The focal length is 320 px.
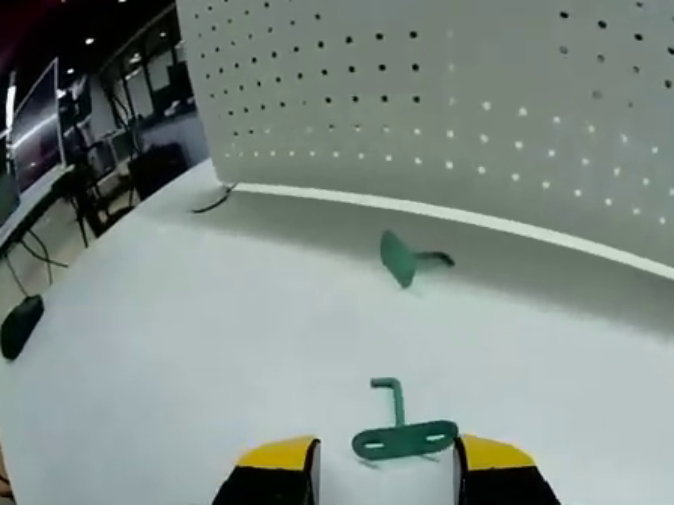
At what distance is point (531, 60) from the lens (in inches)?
5.91

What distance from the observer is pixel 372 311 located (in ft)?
0.621

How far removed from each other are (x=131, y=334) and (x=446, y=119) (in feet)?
0.960

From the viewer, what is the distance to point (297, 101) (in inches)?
10.51

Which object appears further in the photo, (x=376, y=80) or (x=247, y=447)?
(x=376, y=80)

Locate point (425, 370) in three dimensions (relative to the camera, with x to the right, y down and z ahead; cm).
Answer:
(4.4, 6.0, 15.0)

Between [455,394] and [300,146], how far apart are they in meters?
0.254

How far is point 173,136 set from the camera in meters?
2.173

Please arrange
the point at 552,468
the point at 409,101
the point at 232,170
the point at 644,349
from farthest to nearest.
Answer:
the point at 232,170
the point at 409,101
the point at 644,349
the point at 552,468

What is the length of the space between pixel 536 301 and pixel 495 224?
8.8 centimetres

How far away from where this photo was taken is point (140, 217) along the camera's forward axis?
0.412 metres

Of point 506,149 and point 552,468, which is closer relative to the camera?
point 552,468

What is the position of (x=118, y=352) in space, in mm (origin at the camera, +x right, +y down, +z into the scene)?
(-177, 70, 199)

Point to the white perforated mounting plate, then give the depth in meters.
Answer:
(531,87), 0.161 meters

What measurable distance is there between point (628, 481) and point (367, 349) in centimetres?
15.9

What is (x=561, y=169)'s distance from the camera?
0.590ft

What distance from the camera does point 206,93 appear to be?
1.033 ft

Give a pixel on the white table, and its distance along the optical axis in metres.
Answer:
(170, 356), 0.187 metres

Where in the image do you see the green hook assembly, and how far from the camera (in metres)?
(399, 435), 0.113 metres

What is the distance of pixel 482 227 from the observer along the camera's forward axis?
0.240 m
